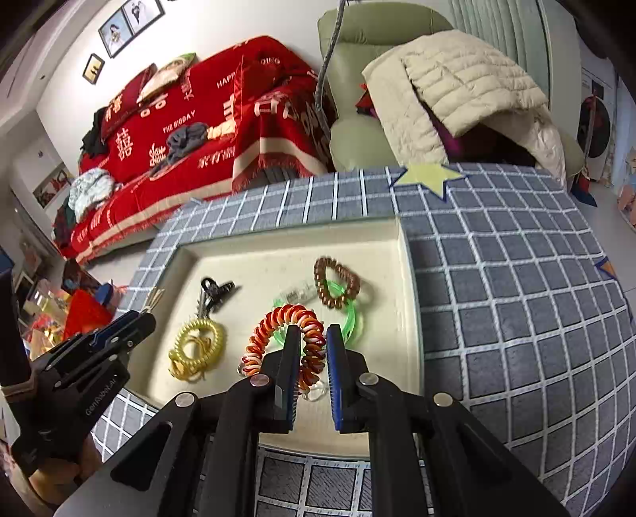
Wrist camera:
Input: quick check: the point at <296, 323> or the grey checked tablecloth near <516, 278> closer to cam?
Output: The point at <296, 323> is nearer the lens.
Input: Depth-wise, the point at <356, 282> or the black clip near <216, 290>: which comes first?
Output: That's the point at <356, 282>.
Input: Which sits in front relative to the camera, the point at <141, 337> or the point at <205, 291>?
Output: Closer: the point at <141, 337>
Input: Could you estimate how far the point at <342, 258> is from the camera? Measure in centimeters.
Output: I'd say 25.6 centimeters.
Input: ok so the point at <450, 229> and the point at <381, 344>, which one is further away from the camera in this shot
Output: The point at <450, 229>.
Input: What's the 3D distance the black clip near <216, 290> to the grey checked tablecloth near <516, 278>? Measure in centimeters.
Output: It comes to 31.8 centimeters.
